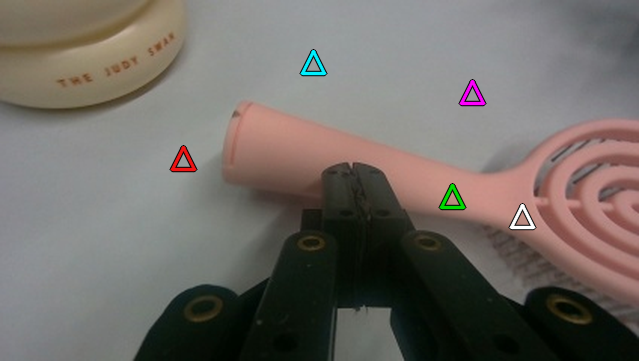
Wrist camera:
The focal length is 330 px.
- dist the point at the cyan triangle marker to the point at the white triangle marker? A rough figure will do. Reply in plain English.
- They're about 0.13 m apart.
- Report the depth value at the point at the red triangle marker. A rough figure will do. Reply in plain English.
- That's 0.14 m.
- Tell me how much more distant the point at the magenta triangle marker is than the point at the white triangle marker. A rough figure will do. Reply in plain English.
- The gap is 0.07 m.
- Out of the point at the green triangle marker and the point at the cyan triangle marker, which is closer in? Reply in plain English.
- Looks like the point at the green triangle marker.
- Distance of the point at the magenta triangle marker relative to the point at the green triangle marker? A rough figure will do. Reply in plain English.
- Straight line: 0.09 m.
